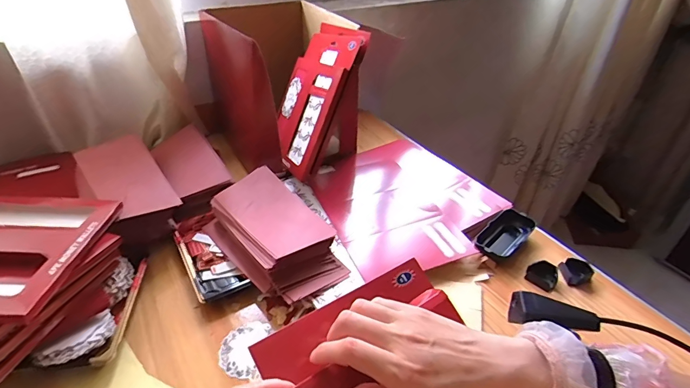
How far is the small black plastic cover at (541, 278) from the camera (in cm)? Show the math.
Endpoints: (527, 267), (557, 284)
Physical size ≈ 4.7 cm
Size in the image = √((557 - 527)² + (284 - 267)²) = 34 px
Focal length ≈ 400 px
Distance from the camera = focal length · physical size / size in the image = 400 · 4.7 / 34 = 55.3 cm
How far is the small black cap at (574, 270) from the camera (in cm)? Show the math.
Endpoints: (569, 257), (584, 284)
Physical size ≈ 4.3 cm
Size in the image = √((584 - 569)² + (284 - 257)²) = 31 px
Distance from the camera = focal length · physical size / size in the image = 400 · 4.3 / 31 = 55.5 cm
